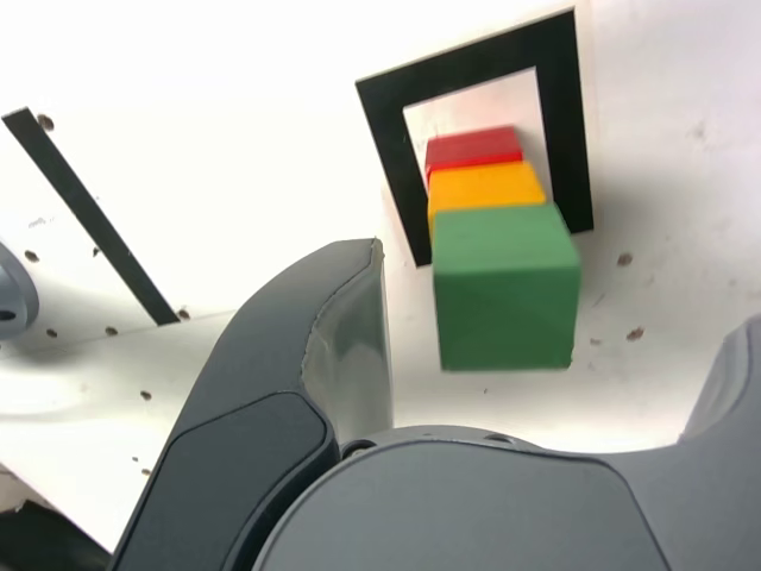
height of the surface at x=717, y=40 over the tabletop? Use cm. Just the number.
0.0
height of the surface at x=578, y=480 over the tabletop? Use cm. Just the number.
19.4
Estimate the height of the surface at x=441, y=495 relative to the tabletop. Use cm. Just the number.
19.6
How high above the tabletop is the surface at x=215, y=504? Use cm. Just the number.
19.7
